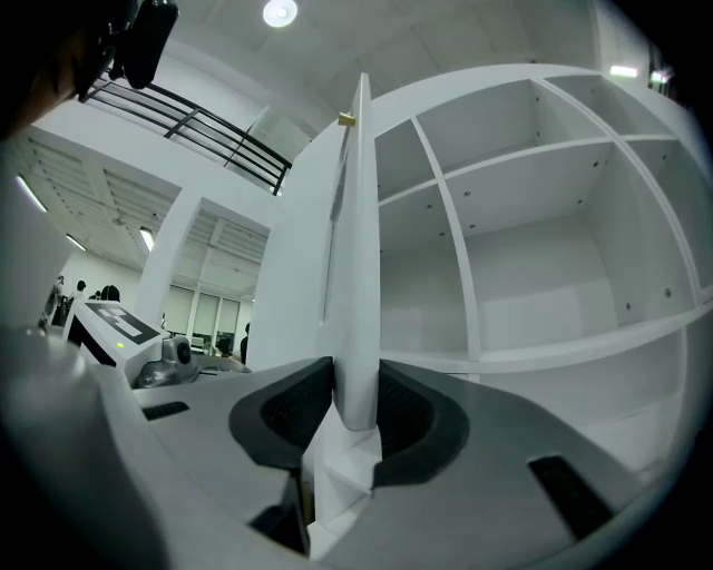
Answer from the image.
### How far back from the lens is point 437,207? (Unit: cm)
33.5

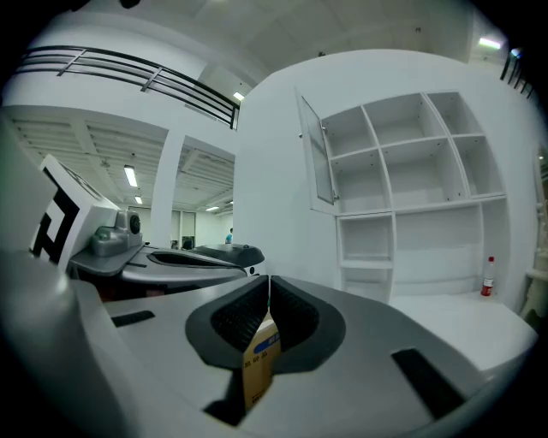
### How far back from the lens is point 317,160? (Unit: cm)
50.5

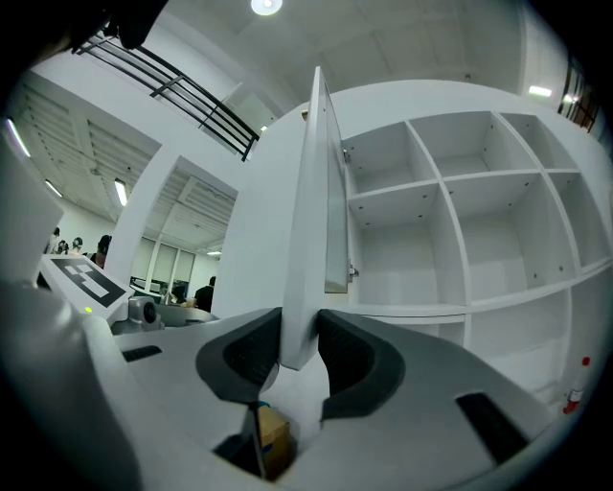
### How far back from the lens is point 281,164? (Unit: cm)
121.4

